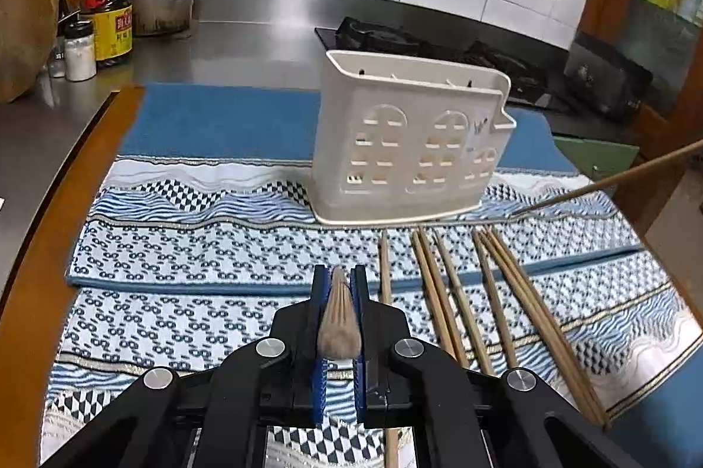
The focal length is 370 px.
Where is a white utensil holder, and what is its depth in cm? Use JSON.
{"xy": [411, 142], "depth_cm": 29.4}
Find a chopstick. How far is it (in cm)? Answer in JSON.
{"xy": [463, 302], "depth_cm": 27.6}
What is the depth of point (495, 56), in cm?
98.6
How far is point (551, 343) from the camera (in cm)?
25.1
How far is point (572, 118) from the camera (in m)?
0.86
